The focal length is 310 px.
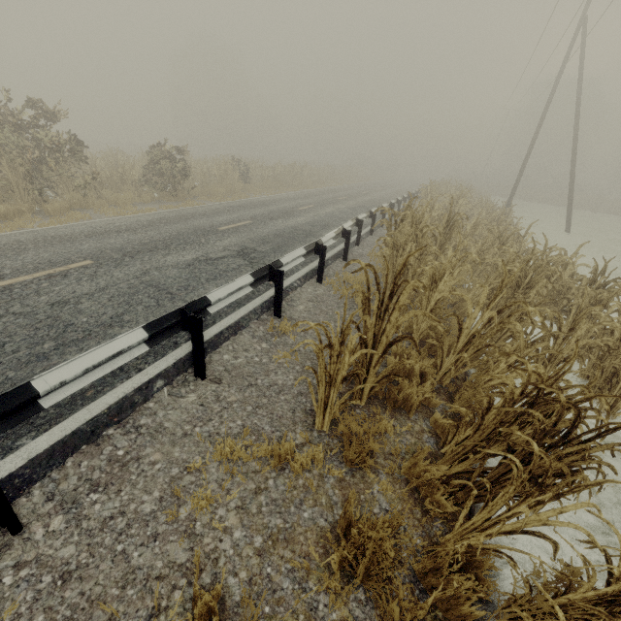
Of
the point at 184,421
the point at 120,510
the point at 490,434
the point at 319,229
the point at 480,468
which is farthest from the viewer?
the point at 319,229

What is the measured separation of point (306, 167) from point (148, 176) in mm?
16971

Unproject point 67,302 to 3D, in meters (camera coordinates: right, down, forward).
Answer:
(-3.82, -0.13, 4.88)

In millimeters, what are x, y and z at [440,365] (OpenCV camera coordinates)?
(1851, 783, 4438)

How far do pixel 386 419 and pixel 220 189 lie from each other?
1718 centimetres

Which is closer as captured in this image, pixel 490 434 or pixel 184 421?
pixel 490 434

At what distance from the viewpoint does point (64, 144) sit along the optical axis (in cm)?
1084

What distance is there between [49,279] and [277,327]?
13.6ft

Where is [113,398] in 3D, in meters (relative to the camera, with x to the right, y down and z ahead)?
(-2.14, 0.95, 3.37)

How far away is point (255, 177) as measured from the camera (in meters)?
24.7

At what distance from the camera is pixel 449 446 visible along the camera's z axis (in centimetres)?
308

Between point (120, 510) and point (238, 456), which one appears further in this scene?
point (238, 456)

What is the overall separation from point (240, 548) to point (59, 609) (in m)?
1.13

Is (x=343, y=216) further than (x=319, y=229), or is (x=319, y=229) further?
(x=343, y=216)

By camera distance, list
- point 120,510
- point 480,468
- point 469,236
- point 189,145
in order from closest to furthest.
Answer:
point 120,510 → point 480,468 → point 469,236 → point 189,145

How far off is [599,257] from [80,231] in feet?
73.9

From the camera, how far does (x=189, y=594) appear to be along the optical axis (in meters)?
2.11

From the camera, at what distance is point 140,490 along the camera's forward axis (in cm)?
268

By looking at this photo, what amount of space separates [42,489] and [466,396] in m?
4.73

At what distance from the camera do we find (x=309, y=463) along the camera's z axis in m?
2.98

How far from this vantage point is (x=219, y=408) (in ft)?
11.8

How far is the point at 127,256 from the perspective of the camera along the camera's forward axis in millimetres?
6871
